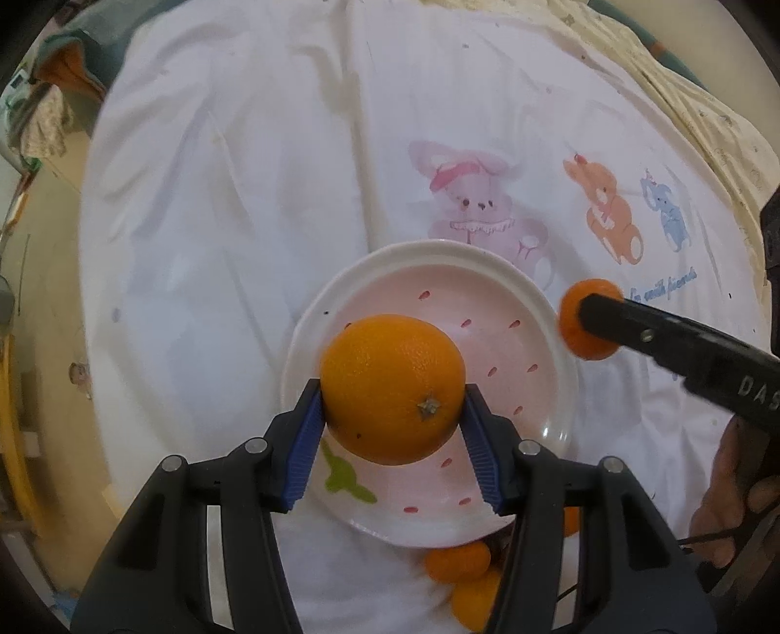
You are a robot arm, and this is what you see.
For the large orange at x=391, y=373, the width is 5.2 centimeters.
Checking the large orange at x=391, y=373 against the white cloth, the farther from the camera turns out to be the white cloth.
